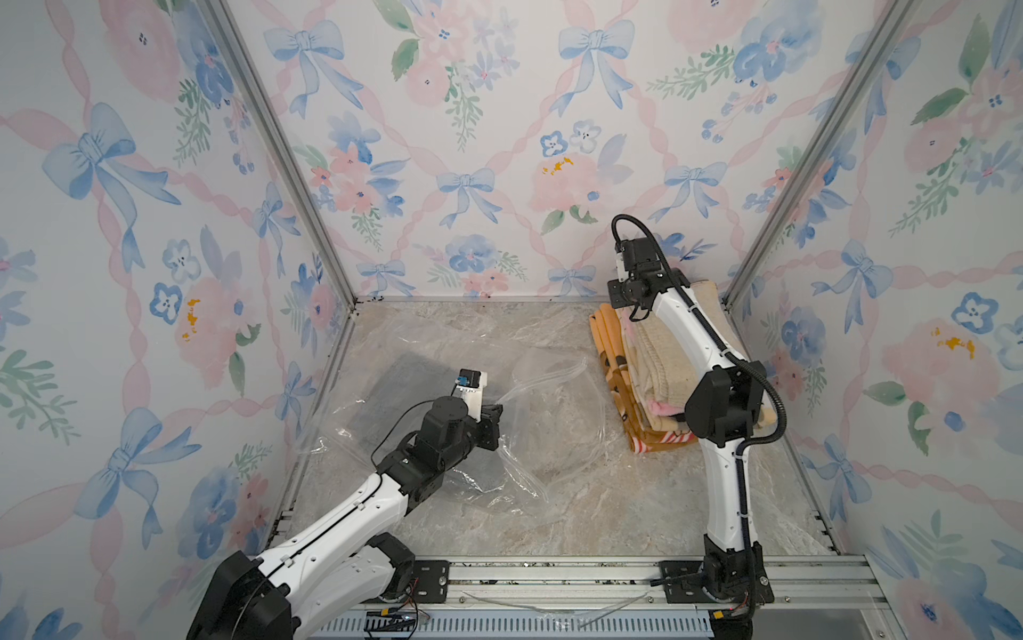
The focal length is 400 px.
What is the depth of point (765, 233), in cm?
106.0
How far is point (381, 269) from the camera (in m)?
1.191
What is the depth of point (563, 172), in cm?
95.9
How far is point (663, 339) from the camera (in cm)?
90.3
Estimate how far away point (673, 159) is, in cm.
94.1
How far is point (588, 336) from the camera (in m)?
1.149
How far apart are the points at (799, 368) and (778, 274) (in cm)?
26.1
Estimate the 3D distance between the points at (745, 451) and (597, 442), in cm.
36.5
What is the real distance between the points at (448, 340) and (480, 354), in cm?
10.5
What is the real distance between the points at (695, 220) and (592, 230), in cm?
27.2
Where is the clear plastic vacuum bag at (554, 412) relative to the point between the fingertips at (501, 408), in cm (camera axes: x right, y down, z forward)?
12.7, 4.0, 18.2
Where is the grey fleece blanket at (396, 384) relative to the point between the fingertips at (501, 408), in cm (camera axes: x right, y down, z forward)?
-26.7, -2.8, 17.7
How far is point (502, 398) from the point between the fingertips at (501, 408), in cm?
2.8
